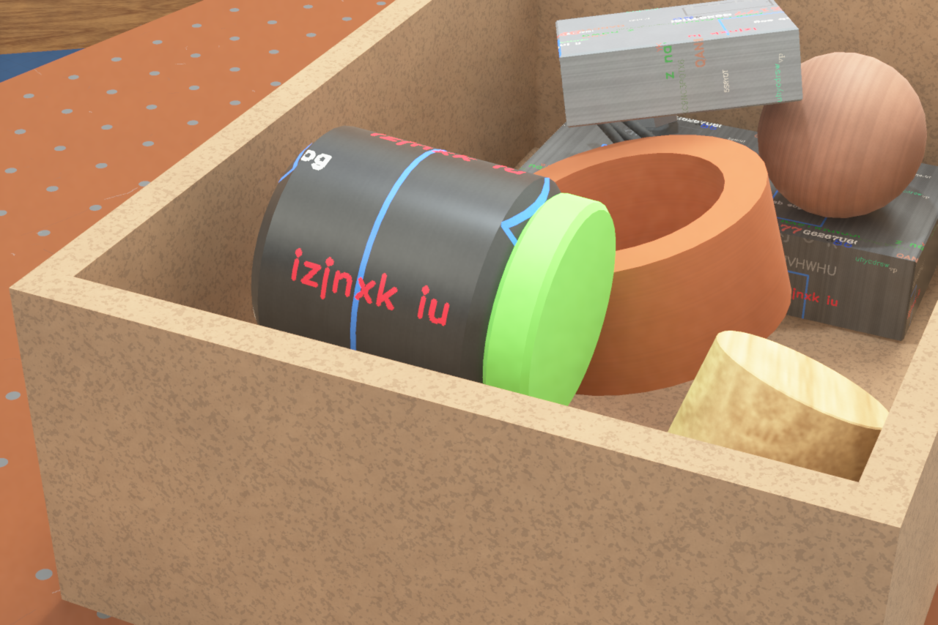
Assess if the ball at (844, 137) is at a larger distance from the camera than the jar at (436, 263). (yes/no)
yes
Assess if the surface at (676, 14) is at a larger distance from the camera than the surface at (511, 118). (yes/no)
no
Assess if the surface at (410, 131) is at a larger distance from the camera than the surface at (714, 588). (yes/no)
yes
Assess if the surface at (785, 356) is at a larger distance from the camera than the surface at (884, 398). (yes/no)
no
